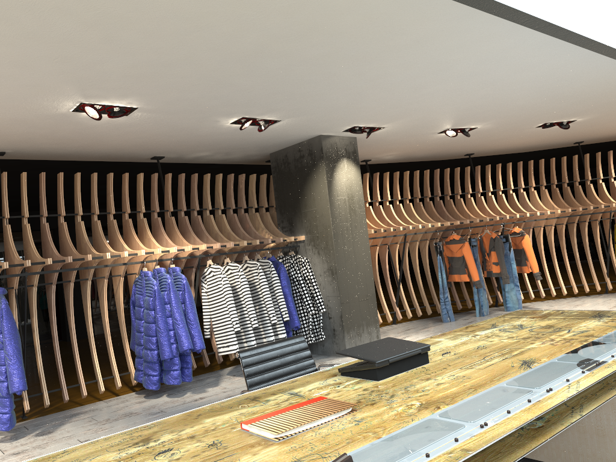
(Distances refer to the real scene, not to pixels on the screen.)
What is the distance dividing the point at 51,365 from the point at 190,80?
21.3 feet

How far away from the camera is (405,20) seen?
3.53 meters

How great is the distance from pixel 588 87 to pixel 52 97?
539 cm

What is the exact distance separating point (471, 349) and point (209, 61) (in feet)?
8.66

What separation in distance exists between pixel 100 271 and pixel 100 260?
0.56m

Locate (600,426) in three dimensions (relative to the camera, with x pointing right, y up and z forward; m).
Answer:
(1.45, -1.01, 2.64)

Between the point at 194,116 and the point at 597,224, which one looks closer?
the point at 194,116

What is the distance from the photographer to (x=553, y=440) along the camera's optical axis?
9.29 feet

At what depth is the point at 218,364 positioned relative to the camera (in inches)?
280

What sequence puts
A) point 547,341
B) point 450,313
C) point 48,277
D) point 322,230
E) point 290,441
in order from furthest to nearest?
point 450,313
point 322,230
point 48,277
point 547,341
point 290,441

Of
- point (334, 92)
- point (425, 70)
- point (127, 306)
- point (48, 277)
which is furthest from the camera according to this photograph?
point (127, 306)

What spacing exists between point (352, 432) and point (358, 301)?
514 cm

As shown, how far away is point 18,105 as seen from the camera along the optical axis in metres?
4.32

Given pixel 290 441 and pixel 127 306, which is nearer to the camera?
pixel 290 441

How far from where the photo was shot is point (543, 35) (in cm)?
410

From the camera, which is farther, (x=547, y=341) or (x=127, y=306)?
(x=127, y=306)

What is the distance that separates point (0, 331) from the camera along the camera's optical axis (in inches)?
181

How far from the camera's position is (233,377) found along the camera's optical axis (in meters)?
6.13

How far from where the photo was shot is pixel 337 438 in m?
1.63

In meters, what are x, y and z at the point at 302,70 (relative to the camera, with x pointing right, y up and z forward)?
(-0.04, 1.21, 4.26)

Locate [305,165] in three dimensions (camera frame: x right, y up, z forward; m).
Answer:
(-0.04, 0.74, 6.96)

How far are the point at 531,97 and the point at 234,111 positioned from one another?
335 centimetres

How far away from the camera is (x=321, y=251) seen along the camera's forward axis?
6800 millimetres
